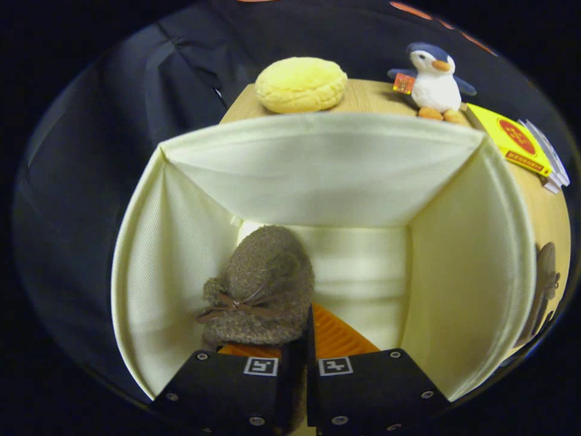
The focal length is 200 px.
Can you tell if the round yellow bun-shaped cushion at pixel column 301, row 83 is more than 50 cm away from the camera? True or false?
False

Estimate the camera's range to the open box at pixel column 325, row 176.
Approx. 13.1 cm

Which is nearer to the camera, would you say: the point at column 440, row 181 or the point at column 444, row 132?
The point at column 444, row 132

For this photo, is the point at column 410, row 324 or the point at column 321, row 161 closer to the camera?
The point at column 321, row 161

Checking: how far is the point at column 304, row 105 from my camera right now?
Approx. 27.7 cm

